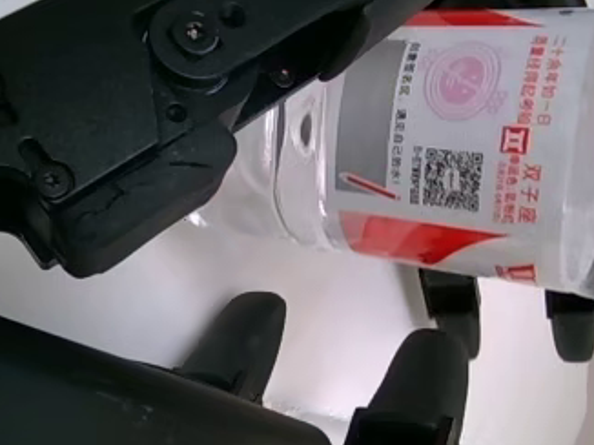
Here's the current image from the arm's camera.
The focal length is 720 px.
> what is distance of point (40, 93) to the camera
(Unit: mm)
Point (40, 93) appears at a camera distance of 71 mm.
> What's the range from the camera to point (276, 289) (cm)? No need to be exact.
The distance from the camera to point (276, 289) is 25 cm.
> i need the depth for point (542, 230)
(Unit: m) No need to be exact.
The range from the camera to point (542, 230) is 0.12 m.
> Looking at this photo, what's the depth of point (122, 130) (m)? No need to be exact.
Relative to the camera, point (122, 130) sits at a depth of 0.07 m.
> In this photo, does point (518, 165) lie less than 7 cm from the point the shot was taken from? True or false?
False
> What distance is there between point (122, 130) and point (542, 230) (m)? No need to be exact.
The distance of point (122, 130) from point (542, 230) is about 0.07 m.
